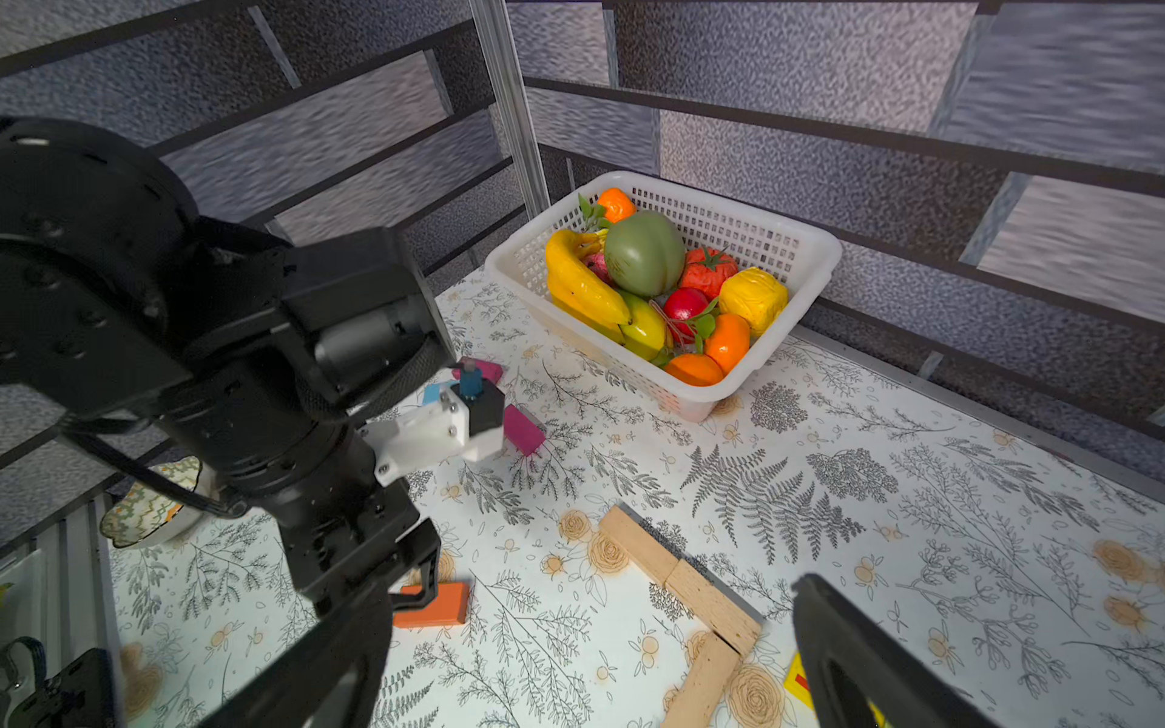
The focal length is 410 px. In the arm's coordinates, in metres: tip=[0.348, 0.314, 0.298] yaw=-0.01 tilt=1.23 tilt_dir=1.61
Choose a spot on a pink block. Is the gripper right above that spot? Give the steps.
Pink block: pixel (523, 433)
Spot straight below the gripper: (644, 725)
Error right in the picture ≈ -0.116 m
Error up in the picture ≈ 0.241 m
Picture right, in the arm's axes = (cos(yaw), sin(yaw)) = (cos(-0.01), sin(-0.01)) = (1.000, -0.010)
Picture up, in the arm's axes = (-sin(yaw), cos(yaw)) = (0.010, 1.000)
Move = error right × picture right + error up × picture up = -0.116 × (1.000, -0.010) + 0.241 × (0.010, 1.000) = (-0.114, 0.242) m
New position = tip + move = (0.348, 0.314) + (-0.114, 0.242) = (0.234, 0.556) m
Distance to move = √((-0.114)² + 0.242²) = 0.268 m
Lined up (within 0.02 m)? 0.268 ≥ 0.02, so no
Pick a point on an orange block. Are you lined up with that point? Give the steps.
Orange block: pixel (446, 610)
Spot straight below the gripper: (644, 725)
Error right in the picture ≈ -0.167 m
Error up in the picture ≈ 0.071 m
Picture right, in the arm's axes = (cos(yaw), sin(yaw)) = (cos(-0.01), sin(-0.01)) = (1.000, -0.010)
Picture up, in the arm's axes = (-sin(yaw), cos(yaw)) = (0.010, 1.000)
Move = error right × picture right + error up × picture up = -0.167 × (1.000, -0.010) + 0.071 × (0.010, 1.000) = (-0.166, 0.073) m
New position = tip + move = (0.348, 0.314) + (-0.166, 0.073) = (0.182, 0.387) m
Distance to move = √((-0.166)² + 0.073²) = 0.181 m
Lined up (within 0.02 m)? 0.181 ≥ 0.02, so no
